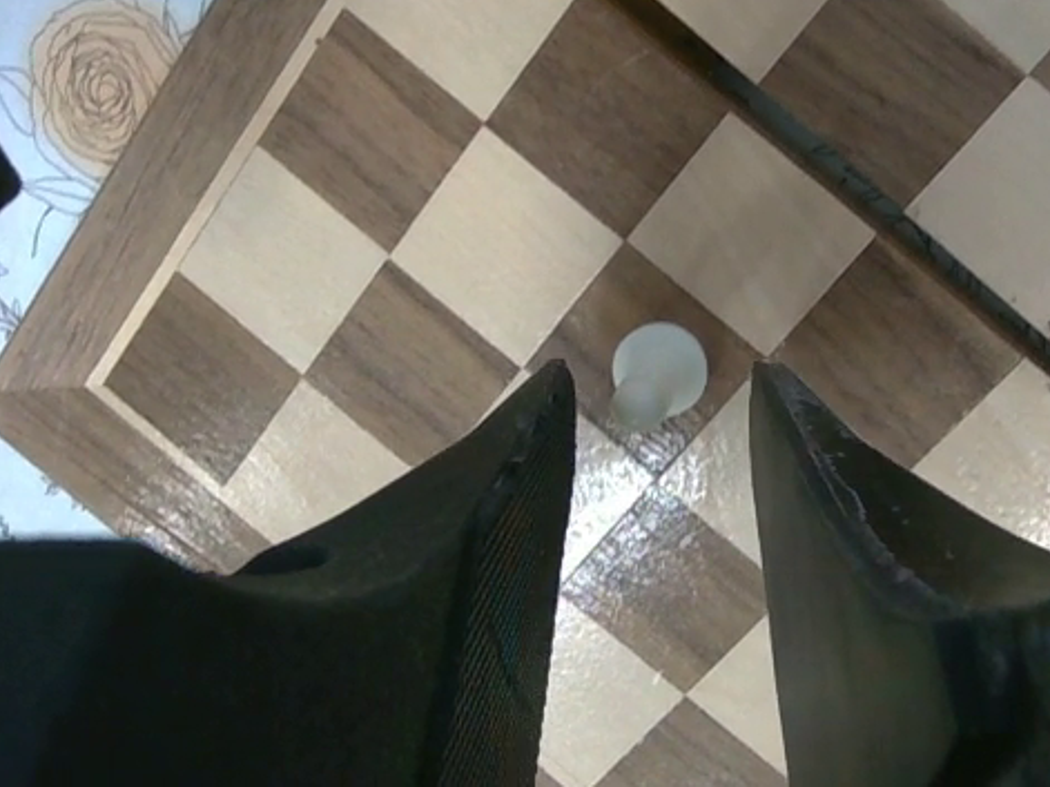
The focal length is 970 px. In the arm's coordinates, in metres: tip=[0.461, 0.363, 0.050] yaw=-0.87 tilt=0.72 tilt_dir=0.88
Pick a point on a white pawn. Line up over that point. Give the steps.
White pawn: at (656, 353)
Where the gripper would land: (674, 365)
Gap right in the picture: about -0.004 m
Gap up in the picture: about 0.002 m
Picture right, in the arm's axes = (cos(yaw), sin(yaw)) = (cos(-0.87), sin(-0.87)) = (0.645, -0.764)
Picture up, in the arm's axes = (-sin(yaw), cos(yaw)) = (0.764, 0.645)
Move = gap right * picture right + gap up * picture up = -0.004 * (0.645, -0.764) + 0.002 * (0.764, 0.645) = (-0.001, 0.004) m
New position = tip + move = (0.461, 0.363) + (-0.001, 0.004) = (0.460, 0.367) m
Distance to move = sqrt((-0.001)^2 + 0.004^2) = 0.004 m
Lined up to begin with (within 0.02 m)? 0.004 < 0.02, so yes
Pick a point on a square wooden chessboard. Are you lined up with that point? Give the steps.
Square wooden chessboard: at (433, 186)
Where the gripper would land: (674, 365)
Gap right in the picture: about -0.043 m
Gap up in the picture: about 0.028 m
Picture right, in the arm's axes = (cos(yaw), sin(yaw)) = (cos(-0.87), sin(-0.87)) = (0.645, -0.764)
Picture up, in the arm's axes = (-sin(yaw), cos(yaw)) = (0.764, 0.645)
Move = gap right * picture right + gap up * picture up = -0.043 * (0.645, -0.764) + 0.028 * (0.764, 0.645) = (-0.006, 0.051) m
New position = tip + move = (0.461, 0.363) + (-0.006, 0.051) = (0.455, 0.414) m
Distance to move = sqrt((-0.006)^2 + 0.051^2) = 0.051 m
Lined up (within 0.02 m)? 0.051 >= 0.02, so no
